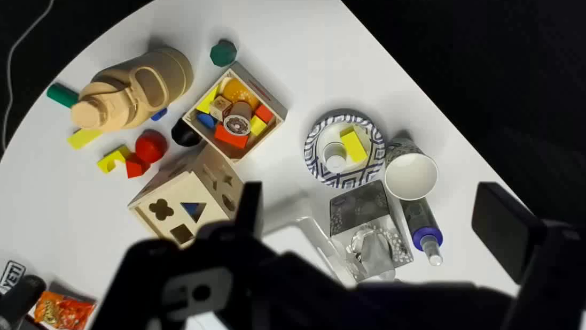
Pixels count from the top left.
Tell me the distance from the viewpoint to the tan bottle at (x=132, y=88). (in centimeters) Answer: The distance from the camera to the tan bottle at (x=132, y=88) is 53.0 cm.
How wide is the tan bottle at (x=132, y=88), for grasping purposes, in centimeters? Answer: Measured across, the tan bottle at (x=132, y=88) comes to 8.9 cm.
